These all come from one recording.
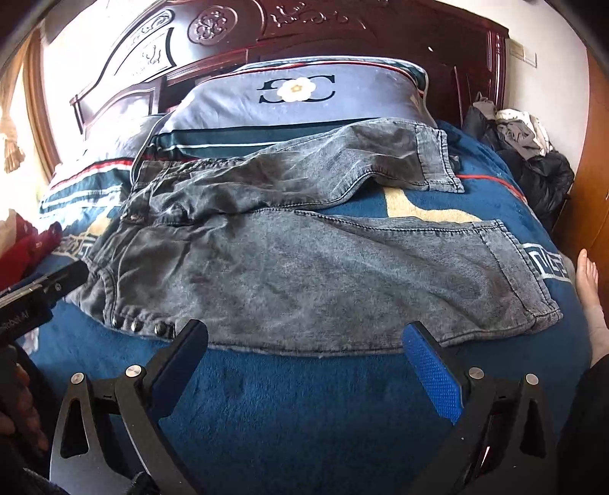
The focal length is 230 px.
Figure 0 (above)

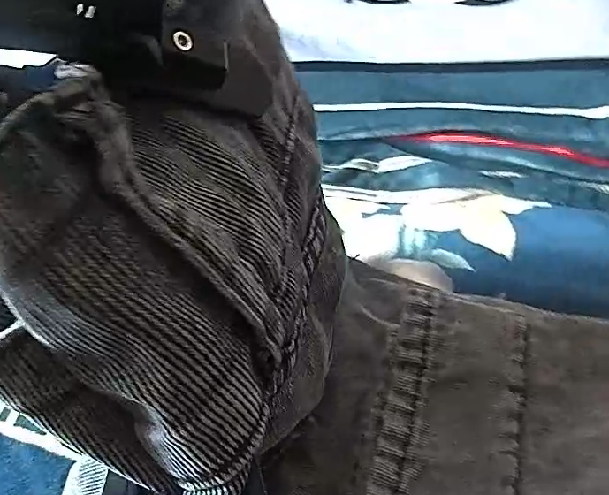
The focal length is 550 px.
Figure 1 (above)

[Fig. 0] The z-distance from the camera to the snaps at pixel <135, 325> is 17.3 centimeters.
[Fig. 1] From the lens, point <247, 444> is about 9.9 centimeters away.
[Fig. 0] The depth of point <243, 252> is 26.2 centimeters.
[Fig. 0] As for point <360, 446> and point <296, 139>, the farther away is point <296, 139>.
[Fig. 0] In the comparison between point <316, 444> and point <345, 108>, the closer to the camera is point <316, 444>.
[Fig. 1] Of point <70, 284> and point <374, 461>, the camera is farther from point <374, 461>.
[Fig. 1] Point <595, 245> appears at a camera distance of 31.6 centimeters.
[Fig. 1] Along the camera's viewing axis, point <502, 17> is 41.2 centimeters out.
